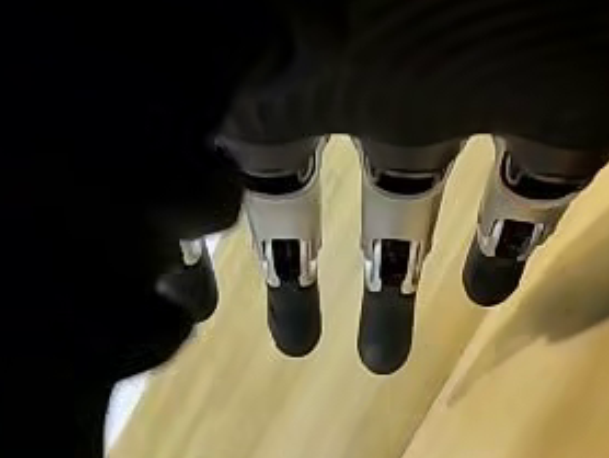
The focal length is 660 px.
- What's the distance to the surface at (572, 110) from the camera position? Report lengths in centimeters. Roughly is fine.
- Roughly 7 cm
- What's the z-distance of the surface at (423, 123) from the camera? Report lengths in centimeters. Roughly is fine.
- Roughly 8 cm
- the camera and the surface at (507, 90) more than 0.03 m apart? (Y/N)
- Y
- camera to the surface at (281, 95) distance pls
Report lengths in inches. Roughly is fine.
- Roughly 3 in
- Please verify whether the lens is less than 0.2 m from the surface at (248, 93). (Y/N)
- Y
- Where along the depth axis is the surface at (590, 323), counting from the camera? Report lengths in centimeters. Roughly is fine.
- Roughly 13 cm
